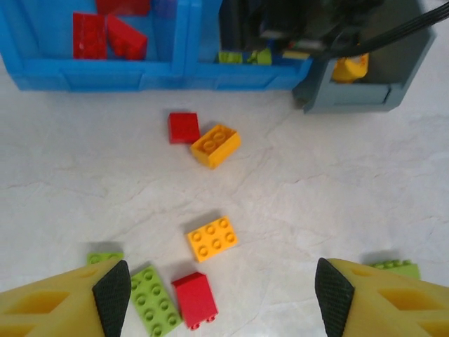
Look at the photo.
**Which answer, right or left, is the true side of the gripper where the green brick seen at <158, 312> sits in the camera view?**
left

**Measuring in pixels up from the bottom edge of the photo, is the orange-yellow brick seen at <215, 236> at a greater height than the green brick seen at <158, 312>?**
yes

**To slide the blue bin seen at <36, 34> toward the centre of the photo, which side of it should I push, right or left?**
left

